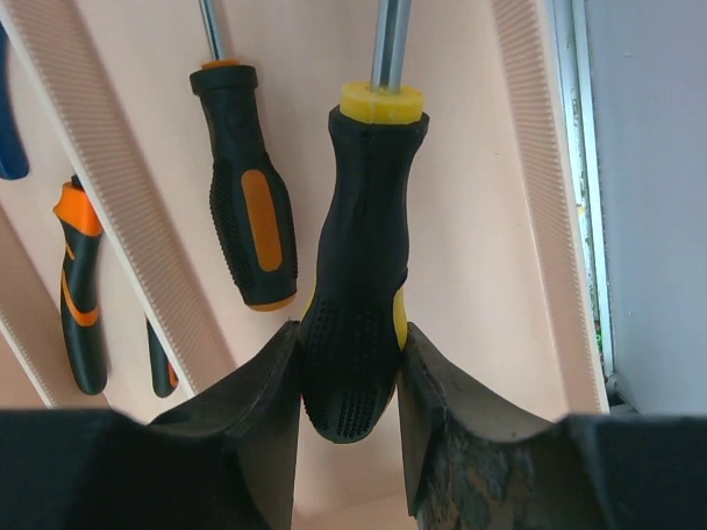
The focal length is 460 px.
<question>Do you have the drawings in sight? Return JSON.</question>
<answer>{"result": false}</answer>
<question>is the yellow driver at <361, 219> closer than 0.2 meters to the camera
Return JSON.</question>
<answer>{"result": true}</answer>
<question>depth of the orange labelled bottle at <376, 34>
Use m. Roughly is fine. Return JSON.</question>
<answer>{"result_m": null}</answer>
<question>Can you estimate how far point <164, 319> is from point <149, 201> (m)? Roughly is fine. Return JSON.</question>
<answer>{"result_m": 0.05}</answer>
